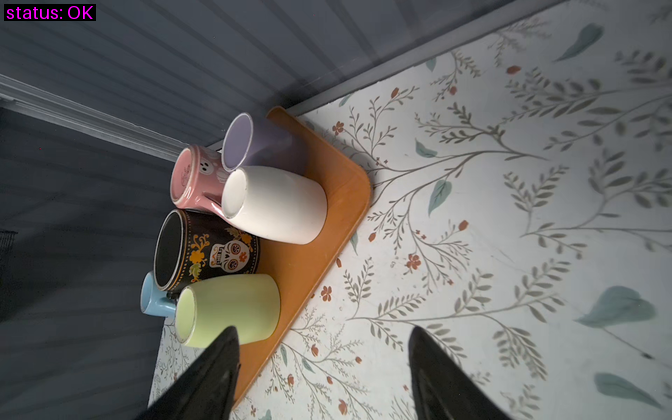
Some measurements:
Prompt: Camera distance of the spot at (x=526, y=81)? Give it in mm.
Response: ~183 mm

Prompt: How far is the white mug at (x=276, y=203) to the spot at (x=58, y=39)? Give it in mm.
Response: ~406 mm

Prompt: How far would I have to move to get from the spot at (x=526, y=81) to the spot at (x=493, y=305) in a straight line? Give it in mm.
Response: ~164 mm

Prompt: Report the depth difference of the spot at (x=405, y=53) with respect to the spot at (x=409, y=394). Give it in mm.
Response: ~86 mm

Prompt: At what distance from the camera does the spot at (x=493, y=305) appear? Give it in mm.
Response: ~171 mm

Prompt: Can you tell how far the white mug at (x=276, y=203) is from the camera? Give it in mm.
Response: ~245 mm

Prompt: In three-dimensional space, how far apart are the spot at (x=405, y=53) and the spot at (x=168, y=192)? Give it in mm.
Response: ~678 mm

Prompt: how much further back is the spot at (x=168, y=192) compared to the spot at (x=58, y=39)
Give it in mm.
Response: ~335 mm

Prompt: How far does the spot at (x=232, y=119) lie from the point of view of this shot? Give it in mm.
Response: ~508 mm

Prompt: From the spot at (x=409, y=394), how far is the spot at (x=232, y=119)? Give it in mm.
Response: ~522 mm

